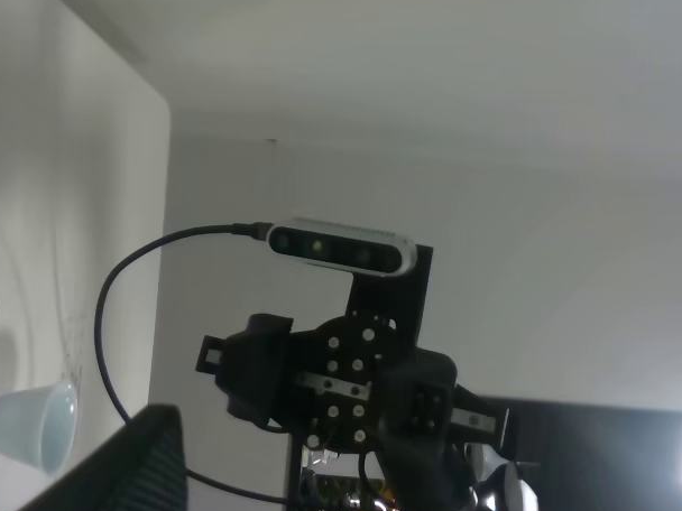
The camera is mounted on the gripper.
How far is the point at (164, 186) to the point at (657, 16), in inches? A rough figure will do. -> 22 in.
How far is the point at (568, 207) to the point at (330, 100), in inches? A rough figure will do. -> 25 in.
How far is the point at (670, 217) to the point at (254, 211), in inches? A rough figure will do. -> 32 in.
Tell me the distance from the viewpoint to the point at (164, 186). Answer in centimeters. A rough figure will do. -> 82 cm.
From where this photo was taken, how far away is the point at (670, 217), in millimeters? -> 1311 mm.
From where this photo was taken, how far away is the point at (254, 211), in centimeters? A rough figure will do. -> 134 cm.
